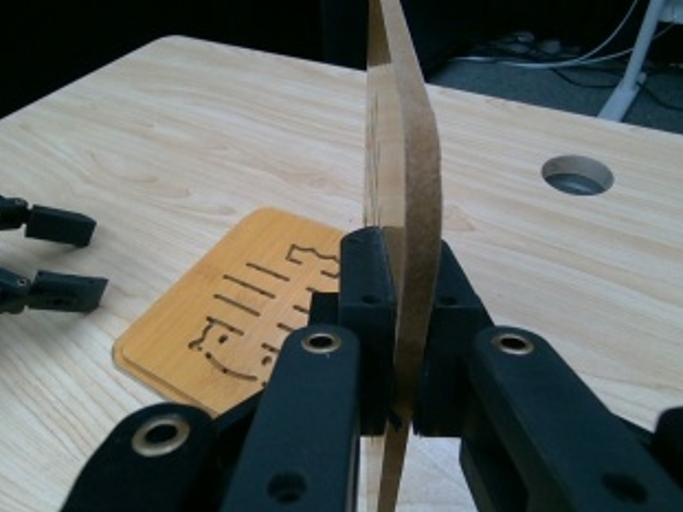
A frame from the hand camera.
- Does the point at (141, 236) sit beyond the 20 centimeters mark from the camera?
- yes
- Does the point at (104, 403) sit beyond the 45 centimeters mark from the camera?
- no
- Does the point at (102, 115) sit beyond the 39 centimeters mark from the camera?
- yes
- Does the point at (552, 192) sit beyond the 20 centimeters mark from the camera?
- yes
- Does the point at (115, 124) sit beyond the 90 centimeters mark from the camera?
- no
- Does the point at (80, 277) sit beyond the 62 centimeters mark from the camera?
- no
